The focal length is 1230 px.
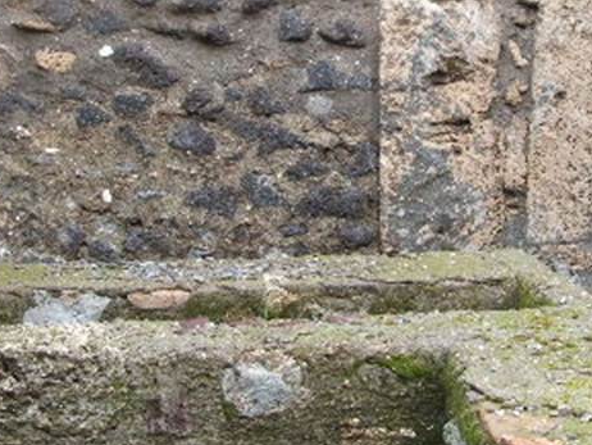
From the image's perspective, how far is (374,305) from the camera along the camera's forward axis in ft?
8.52

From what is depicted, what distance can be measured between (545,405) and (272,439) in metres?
0.45

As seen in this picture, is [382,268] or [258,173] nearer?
[382,268]

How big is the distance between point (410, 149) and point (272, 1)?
59cm

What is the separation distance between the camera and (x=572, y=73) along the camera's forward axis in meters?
3.71

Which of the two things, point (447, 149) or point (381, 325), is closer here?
point (381, 325)

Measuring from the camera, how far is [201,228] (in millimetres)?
3648

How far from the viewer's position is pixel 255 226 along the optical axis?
367 cm

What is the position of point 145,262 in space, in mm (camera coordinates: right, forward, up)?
(-358, 2947, -95)

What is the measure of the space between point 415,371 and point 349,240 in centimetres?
166

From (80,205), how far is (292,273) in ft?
3.62

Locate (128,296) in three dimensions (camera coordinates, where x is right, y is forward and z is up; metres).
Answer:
(-0.35, 2.57, -0.15)

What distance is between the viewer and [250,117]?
11.9 ft

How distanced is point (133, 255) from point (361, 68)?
0.87 metres

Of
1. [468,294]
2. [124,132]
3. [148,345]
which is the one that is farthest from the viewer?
[124,132]

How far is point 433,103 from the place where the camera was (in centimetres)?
364

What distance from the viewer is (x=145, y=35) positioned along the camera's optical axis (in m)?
3.57

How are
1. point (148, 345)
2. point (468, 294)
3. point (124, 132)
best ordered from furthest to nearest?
point (124, 132)
point (468, 294)
point (148, 345)

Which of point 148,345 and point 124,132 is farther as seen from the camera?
point 124,132

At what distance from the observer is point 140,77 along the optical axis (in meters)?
3.58

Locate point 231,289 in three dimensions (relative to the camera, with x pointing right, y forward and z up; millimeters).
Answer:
(-134, 2573, -139)

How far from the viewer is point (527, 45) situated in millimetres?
3678

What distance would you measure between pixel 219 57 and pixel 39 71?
52cm
